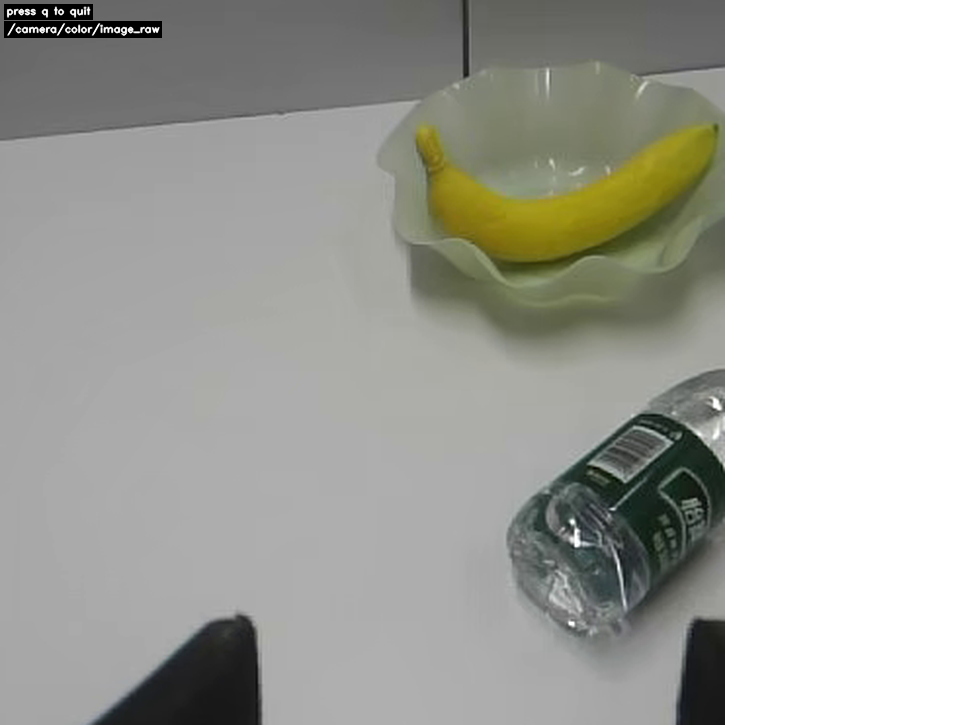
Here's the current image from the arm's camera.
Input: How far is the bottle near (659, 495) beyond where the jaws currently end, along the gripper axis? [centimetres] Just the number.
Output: 24.3
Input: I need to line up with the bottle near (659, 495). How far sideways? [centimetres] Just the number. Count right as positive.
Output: +8.0
